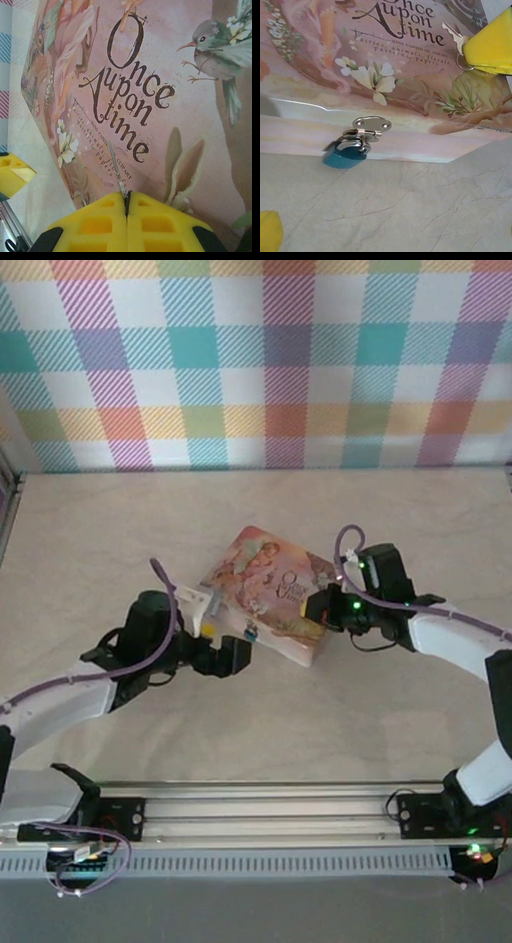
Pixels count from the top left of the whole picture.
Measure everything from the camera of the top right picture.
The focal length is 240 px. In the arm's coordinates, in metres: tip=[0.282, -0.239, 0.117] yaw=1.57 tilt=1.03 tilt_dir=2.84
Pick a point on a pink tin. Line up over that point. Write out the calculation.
Pink tin: pixel (295, 48)
Going straight down, the gripper lands at: (336, 241)
Gap right in the picture ≈ -0.052 m
Gap up in the picture ≈ 0.084 m
Picture right, in the arm's axes = (cos(yaw), sin(yaw)) = (cos(1.57), sin(1.57)) = (0.001, 1.000)
Picture up, in the arm's axes = (-sin(yaw), cos(yaw)) = (-1.000, 0.001)
Move = gap right · picture right + gap up · picture up = -0.052 · (0.001, 1.000) + 0.084 · (-1.000, 0.001) = (-0.084, -0.052) m
New position = tip + move = (0.282, -0.239) + (-0.084, -0.052) = (0.198, -0.291) m
Length of the move = √((-0.084)² + (-0.052)²) = 0.099 m
Lined up already (within 0.02 m)? 0.099 ≥ 0.02, so no
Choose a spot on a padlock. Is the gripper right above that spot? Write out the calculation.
Padlock: pixel (343, 155)
Going straight down, the gripper lands at: (336, 241)
Gap right in the picture ≈ -0.010 m, ignoring height (the point only appears right of the landing spot because of the viewpoint)
Gap up in the picture ≈ 0.051 m
Picture right, in the arm's axes = (cos(yaw), sin(yaw)) = (cos(1.57), sin(1.57)) = (0.001, 1.000)
Picture up, in the arm's axes = (-sin(yaw), cos(yaw)) = (-1.000, 0.001)
Move = gap right · picture right + gap up · picture up = -0.010 · (0.001, 1.000) + 0.051 · (-1.000, 0.001) = (-0.051, -0.010) m
New position = tip + move = (0.282, -0.239) + (-0.051, -0.010) = (0.231, -0.249) m
Length of the move = √((-0.051)² + (-0.010)²) = 0.052 m
Lined up (within 0.02 m)? 0.052 ≥ 0.02, so no
